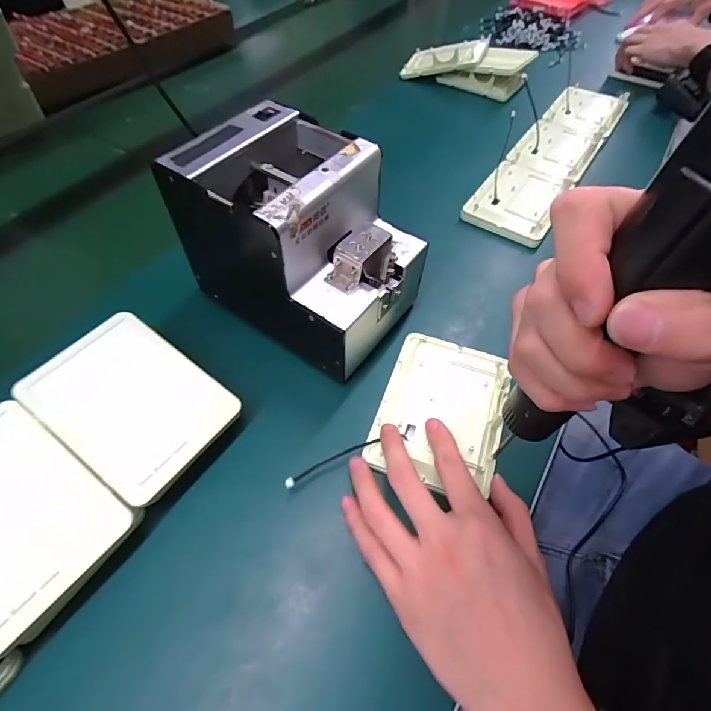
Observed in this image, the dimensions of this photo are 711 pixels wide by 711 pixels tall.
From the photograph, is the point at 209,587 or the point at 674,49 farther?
the point at 674,49

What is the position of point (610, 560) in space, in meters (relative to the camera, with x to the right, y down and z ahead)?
(0.246, 0.198, 0.394)

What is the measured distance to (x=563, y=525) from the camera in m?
0.460

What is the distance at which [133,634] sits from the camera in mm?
258

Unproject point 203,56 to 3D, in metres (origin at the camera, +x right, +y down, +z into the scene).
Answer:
(-0.301, -0.591, 0.806)

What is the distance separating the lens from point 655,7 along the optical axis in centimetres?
78.1

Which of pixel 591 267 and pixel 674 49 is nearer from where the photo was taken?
pixel 591 267

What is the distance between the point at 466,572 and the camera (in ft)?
0.772

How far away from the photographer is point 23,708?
0.775 ft

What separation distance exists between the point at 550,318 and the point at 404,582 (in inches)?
7.32

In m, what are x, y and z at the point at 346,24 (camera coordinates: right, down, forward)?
(-0.024, -0.860, 1.060)

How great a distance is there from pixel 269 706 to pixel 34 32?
105.2 cm

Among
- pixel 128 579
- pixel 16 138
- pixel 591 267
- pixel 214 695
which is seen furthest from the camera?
pixel 16 138

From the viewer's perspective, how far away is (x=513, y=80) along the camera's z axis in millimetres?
655

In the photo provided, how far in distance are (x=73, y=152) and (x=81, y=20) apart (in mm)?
382

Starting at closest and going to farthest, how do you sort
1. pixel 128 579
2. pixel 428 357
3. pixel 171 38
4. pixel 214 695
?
1. pixel 214 695
2. pixel 128 579
3. pixel 428 357
4. pixel 171 38

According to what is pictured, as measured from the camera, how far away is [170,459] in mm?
291

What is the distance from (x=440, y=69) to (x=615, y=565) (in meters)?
0.740

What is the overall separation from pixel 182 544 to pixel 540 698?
0.234 metres

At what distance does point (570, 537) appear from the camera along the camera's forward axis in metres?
0.447

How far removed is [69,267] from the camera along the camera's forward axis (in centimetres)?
48.6

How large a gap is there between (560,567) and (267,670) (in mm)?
327
